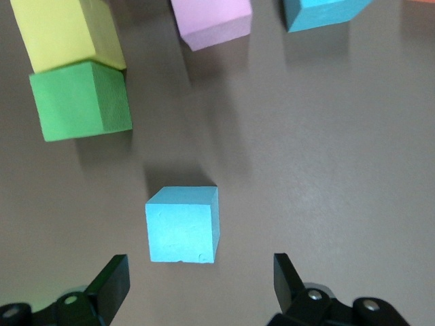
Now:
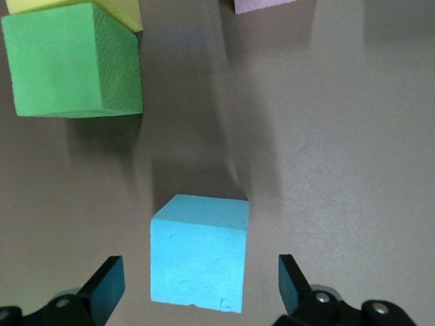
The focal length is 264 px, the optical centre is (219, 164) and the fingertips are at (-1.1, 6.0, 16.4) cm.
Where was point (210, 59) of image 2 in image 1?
[177, 85]
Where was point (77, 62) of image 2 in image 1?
[83, 102]
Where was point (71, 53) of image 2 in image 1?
[78, 97]
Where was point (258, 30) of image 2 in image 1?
[210, 61]
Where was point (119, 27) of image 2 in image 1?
[109, 71]
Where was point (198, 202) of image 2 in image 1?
[179, 190]
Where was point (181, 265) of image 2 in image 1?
[169, 234]
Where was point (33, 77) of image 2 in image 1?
[54, 114]
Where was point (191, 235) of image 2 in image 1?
[174, 212]
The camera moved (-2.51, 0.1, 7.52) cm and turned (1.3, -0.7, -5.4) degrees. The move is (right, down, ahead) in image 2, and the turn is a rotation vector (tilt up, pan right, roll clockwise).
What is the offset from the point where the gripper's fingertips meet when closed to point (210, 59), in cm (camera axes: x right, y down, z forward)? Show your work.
Match in image 1: (177, 85)
Lens distortion: small
Without the rotation = (177, 85) rotated by (-1.3, 0.7, 5.4) degrees = (188, 88)
Disparity in y = 88 − 59 = 29 px
Pixels from centre = 88 − 164 = -76 px
Depth = (focal length × move down − pixels from centre × move ahead) / disparity = (264 × 0.1 − (-76) × 7.52) / 29 = (26.4 − (-571.52)) / 29 = 597.92 / 29 = 20.6 cm
Right of the camera = (x − centre x) × depth / focal length = (210 − 219) × 20.6 / 264 = -0.7 cm
Down from the camera = (y − centre y) × depth / focal length = (59 − 164) × 20.6 / 264 = -8.2 cm
Offset = (right, down, depth) − fingertips = (-0.7, -8.2, 20.6) − (-1.1, 6.0, 16.4) = (0.4, -14.2, 4.2) cm
Between the fingers? no
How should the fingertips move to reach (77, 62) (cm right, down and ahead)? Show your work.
Match in image 1: (83, 102)
Lens distortion: small
Without the rotation = (83, 102) rotated by (-1.3, 0.7, 5.4) degrees = (94, 96)
Disparity in y = 96 − 62 = 34 px
Pixels from centre = 96 − 164 = -68 px
Depth = (focal length × move down − pixels from centre × move ahead) / disparity = (264 × 0.1 − (-68) × 7.52) / 34 = (26.4 − (-511.36)) / 34 = 537.76 / 34 = 15.8 cm
Right of the camera = (x − centre x) × depth / focal length = (77 − 219) × 15.8 / 264 = -8.5 cm
Down from the camera = (y − centre y) × depth / focal length = (62 − 164) × 15.8 / 264 = -6.1 cm
Offset = (right, down, depth) − fingertips = (-8.5, -6.1, 15.8) − (-1.1, 6.0, 16.4) = (-7.4, -12.1, -0.6) cm
Between the fingers? no
